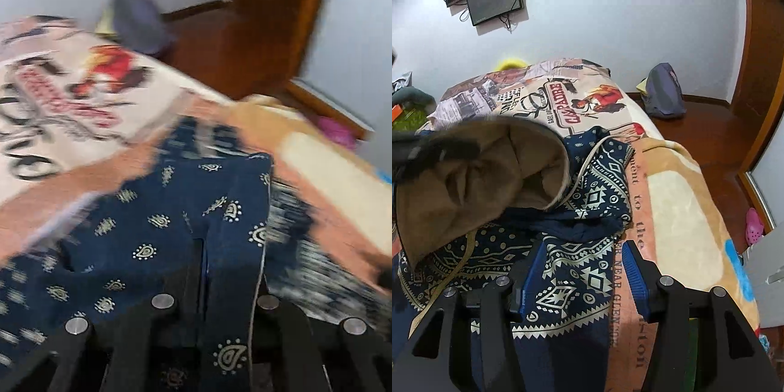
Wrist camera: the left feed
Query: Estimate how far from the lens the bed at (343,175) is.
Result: 12.4 in.
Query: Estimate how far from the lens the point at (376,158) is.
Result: 29.0 in.
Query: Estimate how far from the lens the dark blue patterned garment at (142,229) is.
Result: 9.3 in.
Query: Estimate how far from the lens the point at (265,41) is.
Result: 61.3 in.
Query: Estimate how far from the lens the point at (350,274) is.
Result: 9.5 in.
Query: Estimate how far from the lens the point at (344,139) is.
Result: 39.9 in.
